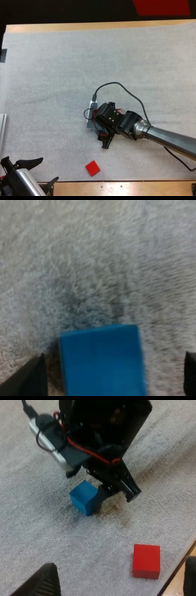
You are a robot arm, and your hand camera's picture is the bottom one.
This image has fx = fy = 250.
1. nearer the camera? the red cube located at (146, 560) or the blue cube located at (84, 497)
The red cube, by the look of it.
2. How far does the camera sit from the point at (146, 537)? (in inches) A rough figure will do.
The camera is 16 inches from the point at (146, 537).
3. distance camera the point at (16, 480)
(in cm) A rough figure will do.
I'd estimate 51 centimetres.
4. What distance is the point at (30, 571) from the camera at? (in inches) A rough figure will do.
It's roughly 16 inches from the lens.
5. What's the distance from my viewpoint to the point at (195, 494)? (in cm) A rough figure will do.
Roughly 45 centimetres from the viewpoint.
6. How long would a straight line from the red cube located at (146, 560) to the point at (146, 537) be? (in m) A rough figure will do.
Best guess: 0.09 metres.
